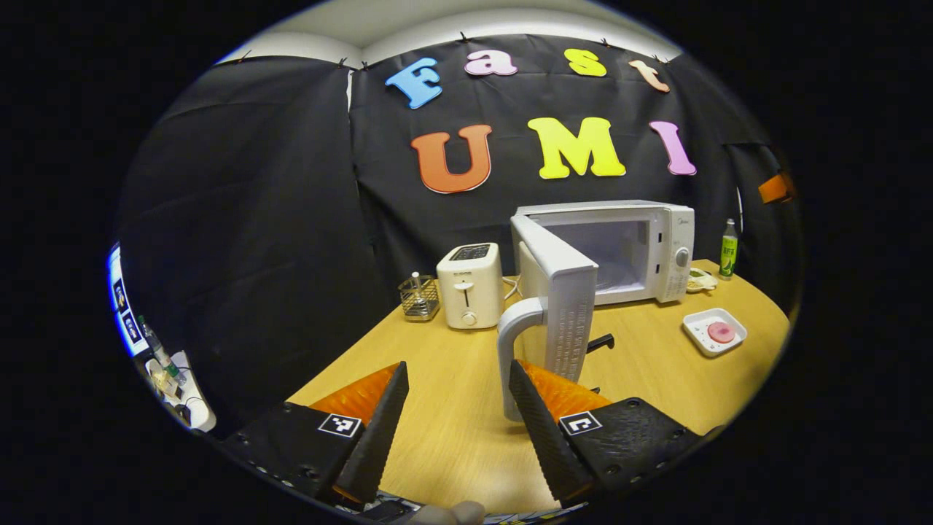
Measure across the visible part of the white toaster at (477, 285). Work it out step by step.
Real size ≈ 13.1 cm
Edge pixels: (439, 290), (502, 283)
Size in the image = √((502 − 439)² + (290 − 283)²) = 63 px
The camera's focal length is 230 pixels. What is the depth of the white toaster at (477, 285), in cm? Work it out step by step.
Distance = focal length × real size / size in the image = 230 × 13.1 / 63 = 47.8 cm
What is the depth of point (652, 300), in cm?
44.0
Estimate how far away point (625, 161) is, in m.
0.681
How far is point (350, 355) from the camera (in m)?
0.439
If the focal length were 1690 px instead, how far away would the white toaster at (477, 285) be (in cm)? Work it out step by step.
Distance = focal length × real size / size in the image = 1690 × 13.1 / 63 = 351.4 cm
